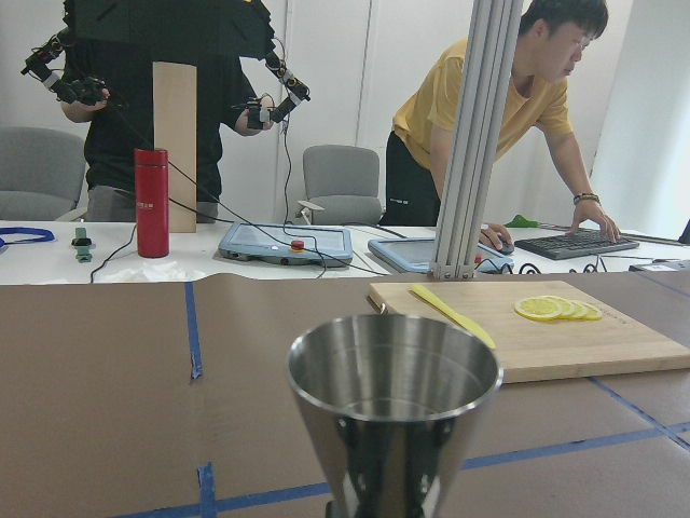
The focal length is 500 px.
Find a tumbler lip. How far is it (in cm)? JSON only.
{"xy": [492, 389], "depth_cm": 18.1}
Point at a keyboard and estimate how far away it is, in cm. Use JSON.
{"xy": [585, 242], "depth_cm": 148.6}
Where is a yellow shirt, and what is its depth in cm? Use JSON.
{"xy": [432, 105], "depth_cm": 158.7}
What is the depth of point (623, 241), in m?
1.554
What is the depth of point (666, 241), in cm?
168.0
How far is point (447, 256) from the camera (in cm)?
76.3
